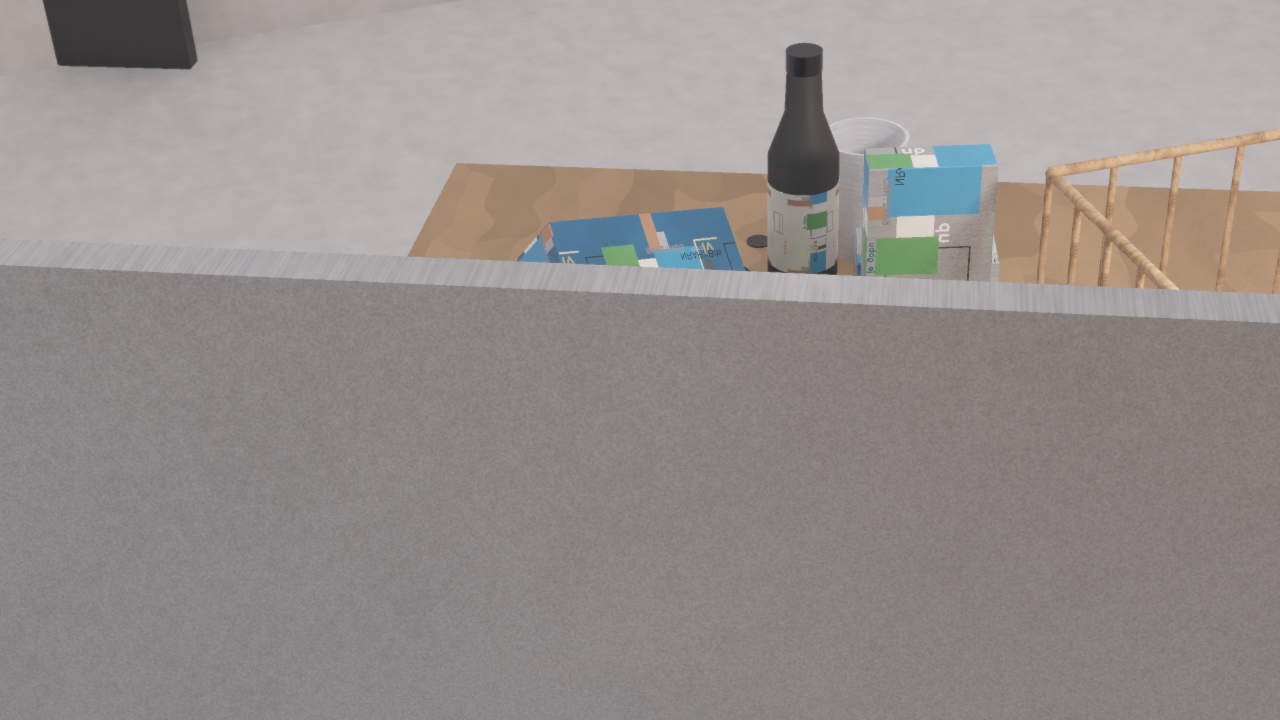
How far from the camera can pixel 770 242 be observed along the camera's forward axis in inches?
60.56

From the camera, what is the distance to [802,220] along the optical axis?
150.4 cm

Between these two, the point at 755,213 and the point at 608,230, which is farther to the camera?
the point at 755,213

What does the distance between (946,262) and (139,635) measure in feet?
2.559

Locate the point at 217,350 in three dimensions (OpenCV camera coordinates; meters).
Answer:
(-0.167, -0.004, 0.713)

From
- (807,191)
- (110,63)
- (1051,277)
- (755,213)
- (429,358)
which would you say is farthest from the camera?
(110,63)

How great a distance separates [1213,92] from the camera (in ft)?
13.083

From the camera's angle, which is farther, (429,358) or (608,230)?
(608,230)

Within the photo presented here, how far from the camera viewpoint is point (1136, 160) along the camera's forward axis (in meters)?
1.325

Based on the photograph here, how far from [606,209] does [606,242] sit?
338 mm

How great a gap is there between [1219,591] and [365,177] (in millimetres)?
3248

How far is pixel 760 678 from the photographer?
0.763 m

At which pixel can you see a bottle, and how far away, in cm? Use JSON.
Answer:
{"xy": [803, 174], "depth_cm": 148.1}

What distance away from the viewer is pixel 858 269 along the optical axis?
1.477m

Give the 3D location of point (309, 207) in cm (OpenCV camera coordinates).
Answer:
(-67.8, -31.3, 370.9)

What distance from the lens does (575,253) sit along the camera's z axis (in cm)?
137.9

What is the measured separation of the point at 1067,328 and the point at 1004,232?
1.034 m

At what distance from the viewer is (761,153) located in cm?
383.0
